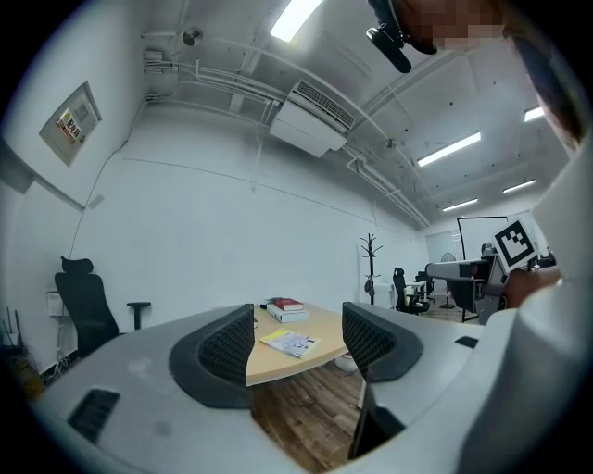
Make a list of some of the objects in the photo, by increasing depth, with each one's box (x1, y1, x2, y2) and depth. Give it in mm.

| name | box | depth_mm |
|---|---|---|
| white thick book | [267, 304, 309, 323] | 899 |
| red book | [273, 298, 304, 311] | 988 |
| white air conditioner | [270, 81, 354, 157] | 1388 |
| black office chair | [393, 268, 430, 315] | 1915 |
| black coat rack | [360, 233, 383, 305] | 2119 |

